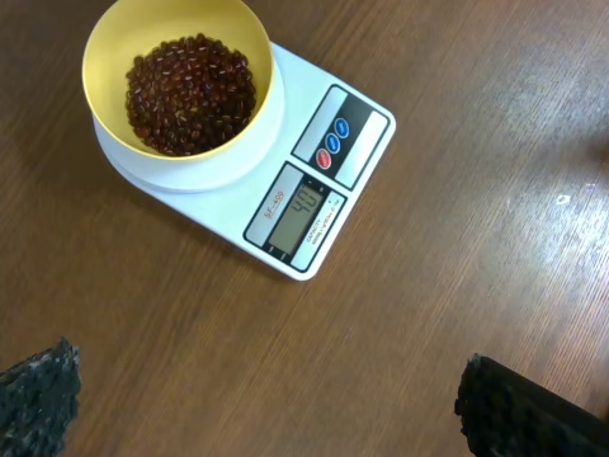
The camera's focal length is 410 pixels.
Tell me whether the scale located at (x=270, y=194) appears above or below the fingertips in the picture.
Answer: In the picture, the scale located at (x=270, y=194) is above the fingertips.
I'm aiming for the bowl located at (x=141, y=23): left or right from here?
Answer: Going by the photo, left.
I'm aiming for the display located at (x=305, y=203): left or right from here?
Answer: Going by the photo, right.
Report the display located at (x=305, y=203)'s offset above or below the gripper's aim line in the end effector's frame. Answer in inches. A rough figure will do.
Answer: Move 2 inches down.
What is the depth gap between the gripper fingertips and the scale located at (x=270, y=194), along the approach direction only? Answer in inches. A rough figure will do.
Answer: 9 inches forward.
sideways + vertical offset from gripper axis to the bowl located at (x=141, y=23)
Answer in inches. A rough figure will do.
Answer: You'd move 4 inches left and 3 inches up.
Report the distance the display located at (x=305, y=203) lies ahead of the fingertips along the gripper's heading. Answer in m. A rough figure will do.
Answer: 0.22 metres.
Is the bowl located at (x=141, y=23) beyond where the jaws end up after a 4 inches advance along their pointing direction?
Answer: Yes
